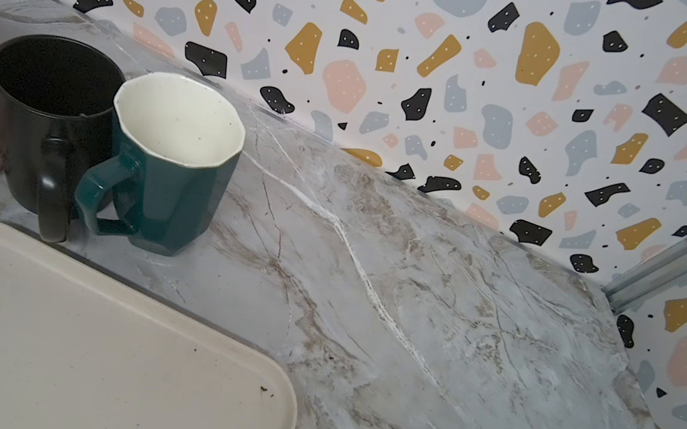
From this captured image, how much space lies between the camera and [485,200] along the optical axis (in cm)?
59.2

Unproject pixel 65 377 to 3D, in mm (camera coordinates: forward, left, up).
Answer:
(220, 173, -95)

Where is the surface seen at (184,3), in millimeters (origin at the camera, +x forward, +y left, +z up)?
(459, 191, 233)

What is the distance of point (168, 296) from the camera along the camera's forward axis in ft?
0.951

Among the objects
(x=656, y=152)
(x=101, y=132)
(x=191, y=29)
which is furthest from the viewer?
(x=656, y=152)

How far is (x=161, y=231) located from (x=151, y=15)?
331 mm

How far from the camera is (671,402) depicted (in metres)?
0.555

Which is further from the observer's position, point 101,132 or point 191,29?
point 191,29

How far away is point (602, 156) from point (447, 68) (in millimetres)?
220

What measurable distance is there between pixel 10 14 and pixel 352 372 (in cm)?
48.6

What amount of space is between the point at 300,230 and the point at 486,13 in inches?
11.30

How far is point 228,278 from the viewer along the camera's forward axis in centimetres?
32.5

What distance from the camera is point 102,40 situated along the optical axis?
1.400 ft

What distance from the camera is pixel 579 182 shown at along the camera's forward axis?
22.10 inches

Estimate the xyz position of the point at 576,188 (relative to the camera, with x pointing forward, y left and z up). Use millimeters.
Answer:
(569, -295, 29)

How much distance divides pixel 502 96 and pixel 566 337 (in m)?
0.276

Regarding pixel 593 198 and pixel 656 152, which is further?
pixel 593 198

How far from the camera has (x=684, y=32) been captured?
449mm

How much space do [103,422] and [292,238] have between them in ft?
0.713

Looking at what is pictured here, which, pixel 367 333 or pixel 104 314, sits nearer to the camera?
pixel 104 314

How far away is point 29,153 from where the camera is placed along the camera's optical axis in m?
0.234

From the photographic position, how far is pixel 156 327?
267mm

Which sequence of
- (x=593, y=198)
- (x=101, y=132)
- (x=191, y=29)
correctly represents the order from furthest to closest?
(x=593, y=198), (x=191, y=29), (x=101, y=132)
